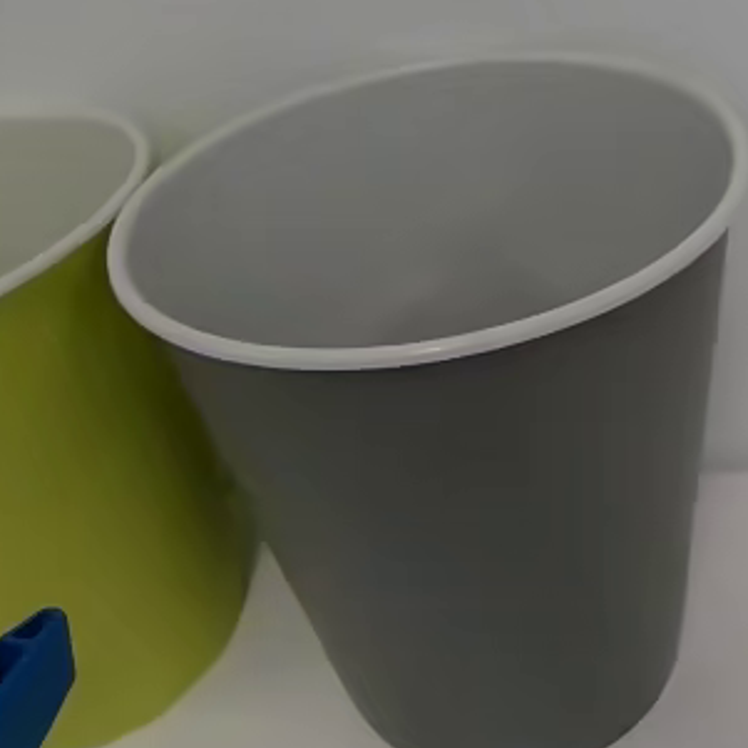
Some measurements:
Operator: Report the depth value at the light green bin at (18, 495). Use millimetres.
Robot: around 340 millimetres
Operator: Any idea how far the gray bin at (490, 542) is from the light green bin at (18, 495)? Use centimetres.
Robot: around 16.8 centimetres
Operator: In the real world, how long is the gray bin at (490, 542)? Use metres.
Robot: around 0.263 metres
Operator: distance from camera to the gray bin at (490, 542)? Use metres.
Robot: around 0.297 metres
